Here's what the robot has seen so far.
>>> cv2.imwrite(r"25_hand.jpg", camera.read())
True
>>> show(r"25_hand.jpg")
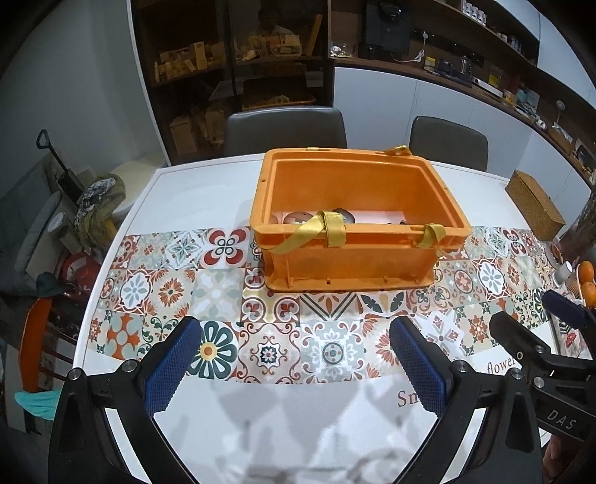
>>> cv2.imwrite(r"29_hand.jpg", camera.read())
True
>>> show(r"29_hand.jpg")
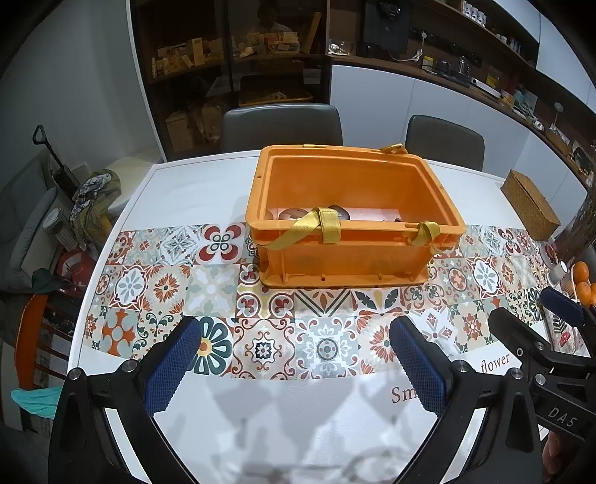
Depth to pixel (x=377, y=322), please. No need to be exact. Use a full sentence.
Pixel (x=377, y=322) has a depth from the camera of 33 cm.

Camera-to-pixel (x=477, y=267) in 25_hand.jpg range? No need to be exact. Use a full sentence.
From where the picture was taken, pixel (x=477, y=267) in 25_hand.jpg is about 38 cm away.

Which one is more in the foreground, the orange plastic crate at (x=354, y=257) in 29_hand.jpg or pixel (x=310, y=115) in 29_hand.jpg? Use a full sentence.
When the orange plastic crate at (x=354, y=257) in 29_hand.jpg and pixel (x=310, y=115) in 29_hand.jpg are compared by distance to the camera, the closer is the orange plastic crate at (x=354, y=257) in 29_hand.jpg.

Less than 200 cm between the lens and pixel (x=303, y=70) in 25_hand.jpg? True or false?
true

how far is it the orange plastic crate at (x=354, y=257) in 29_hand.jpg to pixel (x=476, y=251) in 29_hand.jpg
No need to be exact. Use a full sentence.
The distance of the orange plastic crate at (x=354, y=257) in 29_hand.jpg from pixel (x=476, y=251) in 29_hand.jpg is about 35 cm.

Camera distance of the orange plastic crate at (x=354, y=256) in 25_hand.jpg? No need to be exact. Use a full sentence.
From where the picture was taken, the orange plastic crate at (x=354, y=256) in 25_hand.jpg is about 30 cm away.

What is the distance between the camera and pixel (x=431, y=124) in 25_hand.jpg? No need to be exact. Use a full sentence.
The distance from the camera to pixel (x=431, y=124) in 25_hand.jpg is 56 cm.

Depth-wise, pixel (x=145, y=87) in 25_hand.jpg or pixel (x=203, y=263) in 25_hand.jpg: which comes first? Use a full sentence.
Comparing pixel (x=145, y=87) in 25_hand.jpg with pixel (x=203, y=263) in 25_hand.jpg, the nearer to the camera is pixel (x=203, y=263) in 25_hand.jpg.

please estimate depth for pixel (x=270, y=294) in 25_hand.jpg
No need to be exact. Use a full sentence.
Seen from the camera, pixel (x=270, y=294) in 25_hand.jpg lies at a depth of 36 cm.

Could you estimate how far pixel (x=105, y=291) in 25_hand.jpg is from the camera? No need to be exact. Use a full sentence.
The distance between the lens and pixel (x=105, y=291) in 25_hand.jpg is 36 cm.

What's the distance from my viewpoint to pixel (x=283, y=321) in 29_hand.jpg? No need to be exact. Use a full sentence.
Along the camera's viewing axis, pixel (x=283, y=321) in 29_hand.jpg is 33 cm out.

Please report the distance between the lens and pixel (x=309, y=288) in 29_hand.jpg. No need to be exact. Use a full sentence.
The z-distance from the camera to pixel (x=309, y=288) in 29_hand.jpg is 37 cm.

